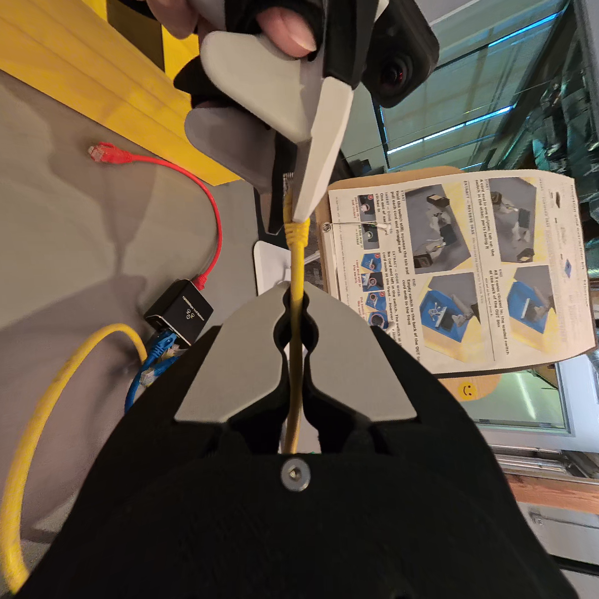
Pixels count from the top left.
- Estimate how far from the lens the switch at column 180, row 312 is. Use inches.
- Somewhere near 10.3 in.
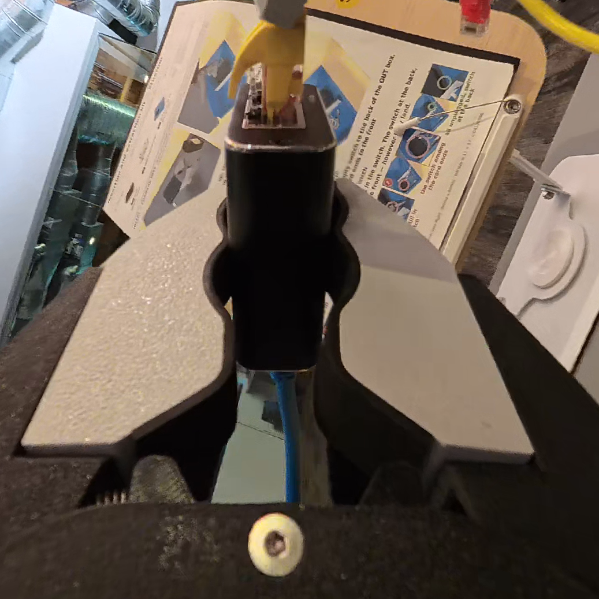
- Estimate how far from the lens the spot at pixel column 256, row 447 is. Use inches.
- Somewhere near 204.8 in.
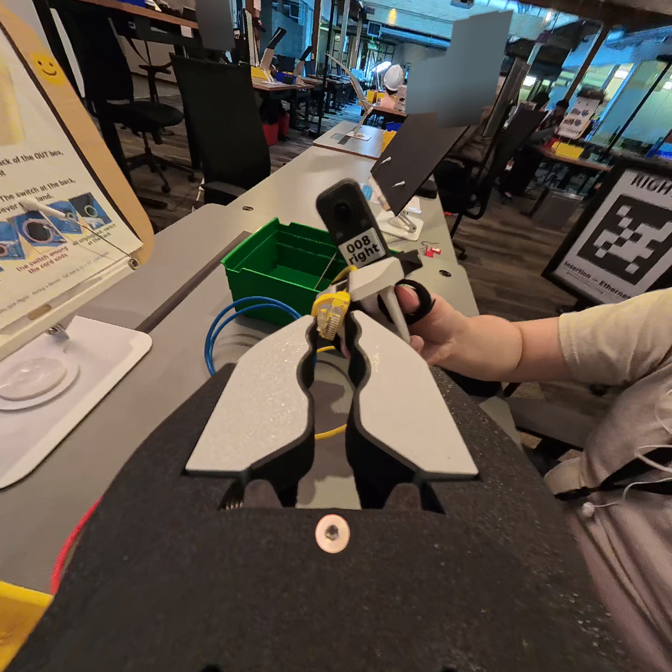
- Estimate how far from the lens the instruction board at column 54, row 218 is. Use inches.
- Somewhere near 10.4 in.
